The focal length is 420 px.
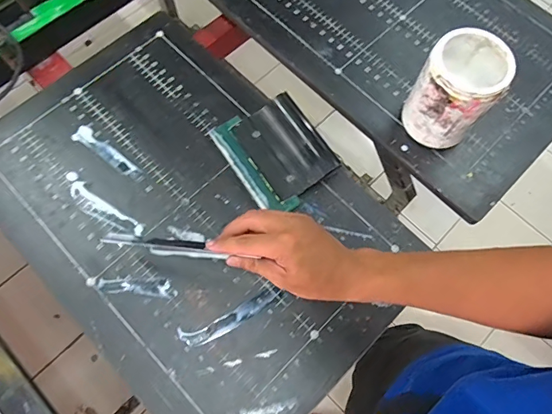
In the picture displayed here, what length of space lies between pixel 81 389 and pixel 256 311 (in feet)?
3.427

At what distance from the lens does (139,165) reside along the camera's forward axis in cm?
61.4

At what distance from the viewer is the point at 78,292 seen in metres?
0.549

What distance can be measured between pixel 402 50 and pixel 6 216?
648mm

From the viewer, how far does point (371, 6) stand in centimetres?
72.9

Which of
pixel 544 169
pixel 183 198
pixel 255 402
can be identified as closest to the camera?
pixel 255 402

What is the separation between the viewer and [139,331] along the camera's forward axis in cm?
53.4

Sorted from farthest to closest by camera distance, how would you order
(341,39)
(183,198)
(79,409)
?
(79,409) → (341,39) → (183,198)

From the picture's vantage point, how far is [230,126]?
62.2cm

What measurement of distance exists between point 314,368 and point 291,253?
0.673ft

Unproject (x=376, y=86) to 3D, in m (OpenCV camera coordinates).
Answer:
(0.160, -0.192, 0.674)

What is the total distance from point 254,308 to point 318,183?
0.643 feet

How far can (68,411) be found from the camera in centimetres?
126.5

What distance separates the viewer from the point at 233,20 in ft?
2.415

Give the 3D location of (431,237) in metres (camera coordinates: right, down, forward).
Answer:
(0.561, 0.111, 1.518)

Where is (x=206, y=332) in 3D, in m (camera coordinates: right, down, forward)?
(-0.087, 0.158, 0.534)

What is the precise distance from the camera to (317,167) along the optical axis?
1.963 feet

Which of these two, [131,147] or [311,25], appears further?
[311,25]

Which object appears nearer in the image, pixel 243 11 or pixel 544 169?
pixel 243 11

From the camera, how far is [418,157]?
0.628 meters

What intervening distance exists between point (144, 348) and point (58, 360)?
0.976 m

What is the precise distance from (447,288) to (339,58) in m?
0.443

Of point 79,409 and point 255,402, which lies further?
point 79,409
